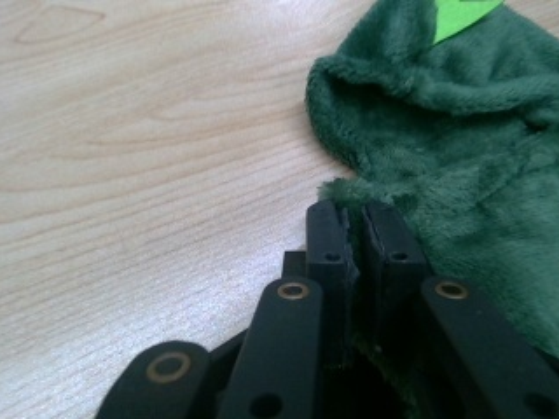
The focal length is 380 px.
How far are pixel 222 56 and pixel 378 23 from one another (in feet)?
0.191

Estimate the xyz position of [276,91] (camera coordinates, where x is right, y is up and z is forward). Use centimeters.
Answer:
(-0.1, 4.3, 14.0)

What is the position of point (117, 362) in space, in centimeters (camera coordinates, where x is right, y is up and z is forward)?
(-4.3, -4.1, 10.6)

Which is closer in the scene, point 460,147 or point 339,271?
point 339,271

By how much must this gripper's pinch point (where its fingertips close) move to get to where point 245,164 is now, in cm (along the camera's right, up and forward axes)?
(-3.0, 2.2, 1.6)

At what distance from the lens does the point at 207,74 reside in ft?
0.462

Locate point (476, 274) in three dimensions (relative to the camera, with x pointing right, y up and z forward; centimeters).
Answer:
(4.6, -1.5, 8.6)

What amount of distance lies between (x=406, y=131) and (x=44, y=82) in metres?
0.124

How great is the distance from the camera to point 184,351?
6.2cm

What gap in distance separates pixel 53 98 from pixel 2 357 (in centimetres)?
8.1

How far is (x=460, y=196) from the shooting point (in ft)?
0.314

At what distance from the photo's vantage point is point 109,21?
5.76 inches

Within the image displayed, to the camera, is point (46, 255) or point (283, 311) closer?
point (283, 311)

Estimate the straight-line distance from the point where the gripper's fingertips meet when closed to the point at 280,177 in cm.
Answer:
3.0

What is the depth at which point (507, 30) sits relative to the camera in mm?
130

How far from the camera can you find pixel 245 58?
144 millimetres

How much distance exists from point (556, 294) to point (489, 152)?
0.187ft

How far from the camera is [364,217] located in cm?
9.0

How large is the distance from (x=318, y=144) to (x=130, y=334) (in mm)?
83

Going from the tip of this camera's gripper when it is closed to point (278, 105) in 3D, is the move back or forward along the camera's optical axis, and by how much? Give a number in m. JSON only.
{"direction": "forward", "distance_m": 0.025}

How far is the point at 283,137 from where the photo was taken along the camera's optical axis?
0.437 ft

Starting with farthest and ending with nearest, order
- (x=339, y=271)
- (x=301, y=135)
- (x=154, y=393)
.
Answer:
(x=301, y=135) > (x=339, y=271) > (x=154, y=393)

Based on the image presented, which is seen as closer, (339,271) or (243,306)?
(339,271)

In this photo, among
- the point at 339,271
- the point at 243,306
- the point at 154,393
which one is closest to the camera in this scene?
the point at 154,393

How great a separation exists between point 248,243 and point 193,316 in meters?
0.027

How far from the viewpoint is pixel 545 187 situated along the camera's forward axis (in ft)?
0.368

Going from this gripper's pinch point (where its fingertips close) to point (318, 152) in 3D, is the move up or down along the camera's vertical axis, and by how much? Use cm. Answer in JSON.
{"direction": "up", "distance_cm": 2.7}
